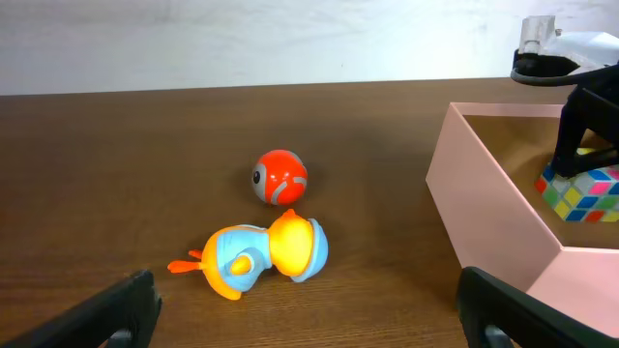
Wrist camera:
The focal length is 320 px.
distance gripper fingertips→the orange-and-blue duck toy? 15.2 centimeters
The gripper must shift which way to line up with the colourful cube, left or right? right
Is the red ball leftward or rightward of the gripper? left
How much reach is still needed along the approach axis to get level with the red ball? 20.9 centimeters
How far does the hand have to reach forward to get level with the colourful cube? 19.1 centimeters
